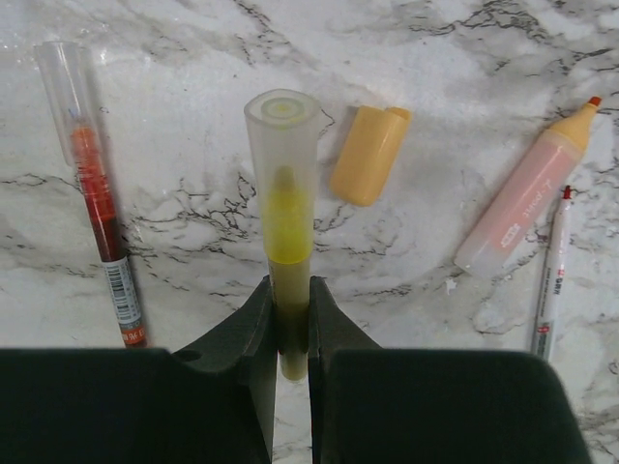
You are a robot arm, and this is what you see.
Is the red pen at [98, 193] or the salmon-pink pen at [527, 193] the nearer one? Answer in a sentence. In the depth comparison of the red pen at [98, 193] and the salmon-pink pen at [527, 193], the closer one is the red pen.
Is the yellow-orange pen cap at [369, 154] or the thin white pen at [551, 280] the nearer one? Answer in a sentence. In the depth comparison of the yellow-orange pen cap at [369, 154] and the thin white pen at [551, 280], the closer one is the yellow-orange pen cap.
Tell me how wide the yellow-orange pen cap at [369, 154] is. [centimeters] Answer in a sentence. For the yellow-orange pen cap at [369, 154], the width is 2.3 cm.
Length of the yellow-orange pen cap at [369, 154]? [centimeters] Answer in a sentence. Lengthwise, the yellow-orange pen cap at [369, 154] comes in at around 4.1 cm.
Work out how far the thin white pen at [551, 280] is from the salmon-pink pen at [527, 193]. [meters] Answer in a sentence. A string stretched from the thin white pen at [551, 280] to the salmon-pink pen at [527, 193] would measure 0.064 m.
